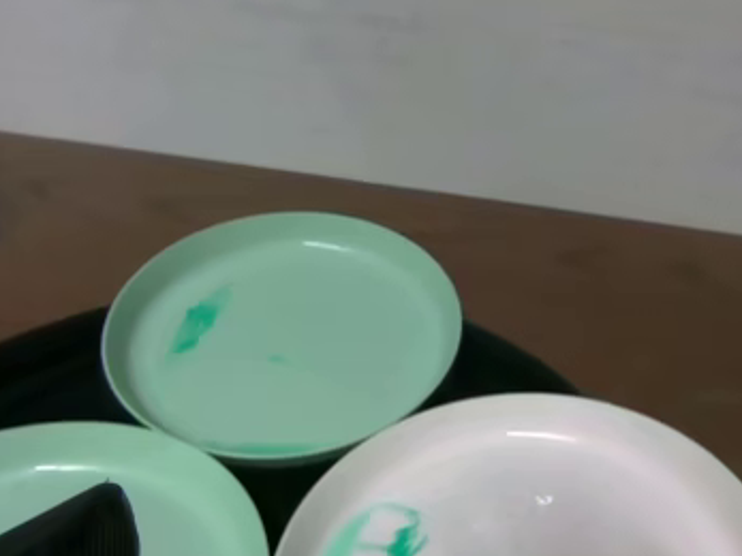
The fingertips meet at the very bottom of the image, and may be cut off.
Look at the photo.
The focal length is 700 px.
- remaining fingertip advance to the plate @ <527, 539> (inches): 5.7
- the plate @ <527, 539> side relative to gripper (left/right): right
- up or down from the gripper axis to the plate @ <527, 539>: down
